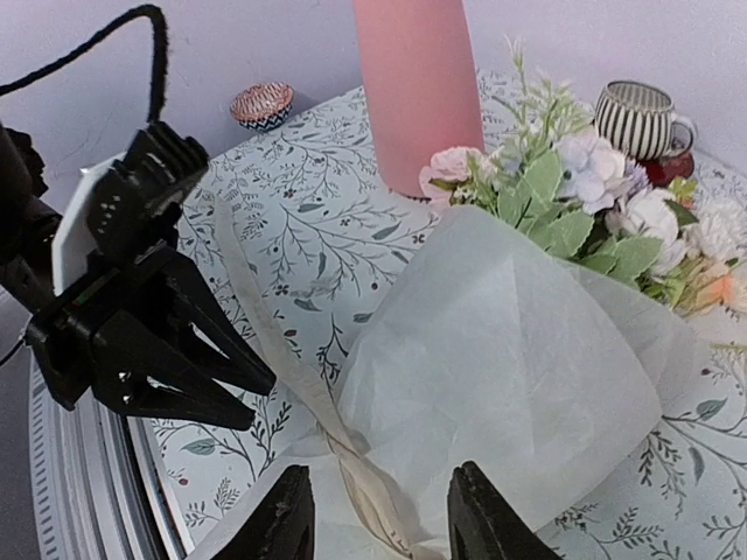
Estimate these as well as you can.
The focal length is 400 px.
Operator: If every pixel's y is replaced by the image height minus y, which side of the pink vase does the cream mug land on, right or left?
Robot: Right
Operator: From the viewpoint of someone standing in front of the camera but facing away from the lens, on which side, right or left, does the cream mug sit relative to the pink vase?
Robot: Right
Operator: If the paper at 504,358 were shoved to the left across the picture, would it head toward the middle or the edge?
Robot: The middle
